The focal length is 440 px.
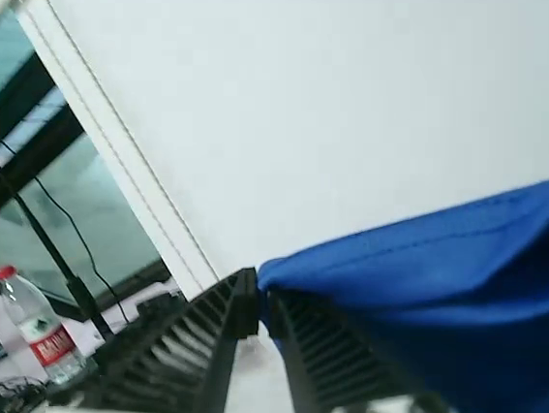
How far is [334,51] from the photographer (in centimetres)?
45.3

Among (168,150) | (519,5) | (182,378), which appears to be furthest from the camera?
(168,150)

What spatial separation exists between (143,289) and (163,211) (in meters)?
0.510

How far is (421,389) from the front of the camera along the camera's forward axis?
8.2 cm

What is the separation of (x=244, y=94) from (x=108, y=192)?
2.111 feet

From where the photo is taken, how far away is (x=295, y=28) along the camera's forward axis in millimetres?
463

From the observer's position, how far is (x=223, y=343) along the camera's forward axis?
0.102 meters

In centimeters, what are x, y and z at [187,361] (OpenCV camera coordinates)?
(-1.8, 3.2, 9.2)

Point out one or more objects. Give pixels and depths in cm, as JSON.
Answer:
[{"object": "bottle", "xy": [36, 329], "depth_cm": 74.6}]

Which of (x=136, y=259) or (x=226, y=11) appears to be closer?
(x=226, y=11)

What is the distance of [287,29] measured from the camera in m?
0.466

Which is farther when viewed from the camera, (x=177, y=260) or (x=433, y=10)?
(x=177, y=260)

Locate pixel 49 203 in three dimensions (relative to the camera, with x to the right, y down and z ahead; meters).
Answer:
(-0.518, -0.008, 1.024)

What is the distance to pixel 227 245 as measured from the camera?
1.866 ft

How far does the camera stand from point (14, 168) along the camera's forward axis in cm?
85.8

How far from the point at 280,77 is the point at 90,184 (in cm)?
71.1

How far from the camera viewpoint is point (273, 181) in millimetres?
520
